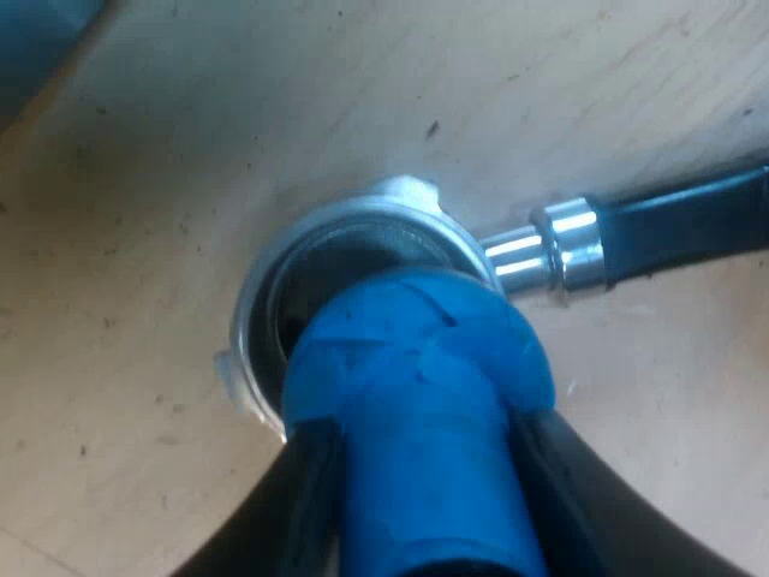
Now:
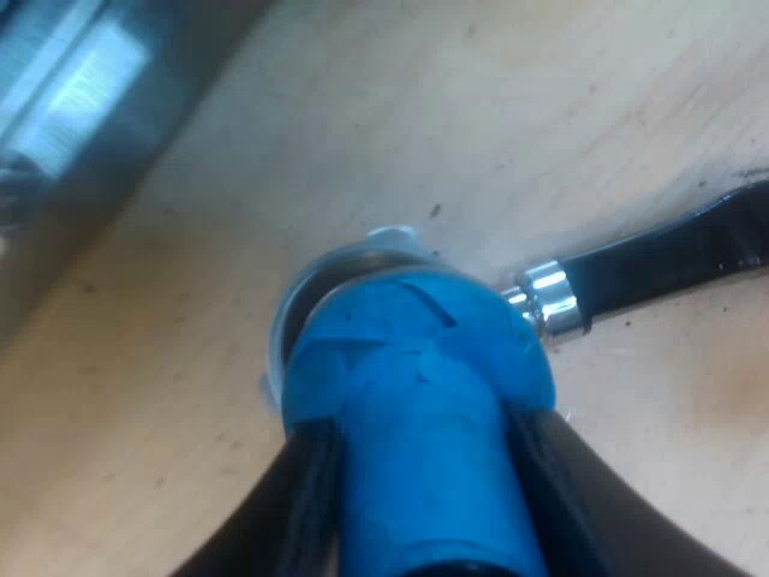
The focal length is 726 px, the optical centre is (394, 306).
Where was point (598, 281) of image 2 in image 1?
[633, 224]
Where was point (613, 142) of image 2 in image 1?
[651, 54]
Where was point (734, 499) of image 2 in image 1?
[753, 477]
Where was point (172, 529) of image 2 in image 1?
[100, 508]
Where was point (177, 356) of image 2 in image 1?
[106, 298]
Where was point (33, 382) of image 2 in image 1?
out of view
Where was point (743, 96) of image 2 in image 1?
out of view
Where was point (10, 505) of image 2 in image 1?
out of view
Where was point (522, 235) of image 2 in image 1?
[536, 164]
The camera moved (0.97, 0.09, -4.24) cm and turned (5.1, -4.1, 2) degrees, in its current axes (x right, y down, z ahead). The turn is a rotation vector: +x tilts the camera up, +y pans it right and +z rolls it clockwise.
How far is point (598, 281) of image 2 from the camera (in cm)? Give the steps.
Same point in image 1: (633, 224)
Lens distortion: small
Corrected for the turn = (633, 224) rotated by (-5.1, 4.1, -2) degrees = (688, 278)
Parallax in x = 688 - 598 = 90 px
Pixels from centre = 688 - 394 = 294 px
Depth = (focal length · move right - pixels from centre · move ahead) / parallax = (726 · 0.97 - 294 · (-4.24)) / 90 = (704.22 - (-1246.56)) / 90 = 1950.78 / 90 = 21.7 cm
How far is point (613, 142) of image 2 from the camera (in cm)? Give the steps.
Same point in image 1: (651, 54)
Lens distortion: small
Corrected for the turn = (651, 54) rotated by (-5.1, 4.1, -2) degrees = (695, 109)
Parallax in x = 695 - 613 = 82 px
Pixels from centre = 695 - 394 = 301 px
Depth = (focal length · move right - pixels from centre · move ahead) / parallax = (726 · 0.97 - 301 · (-4.24)) / 82 = (704.22 - (-1276.24)) / 82 = 1980.46 / 82 = 24.2 cm
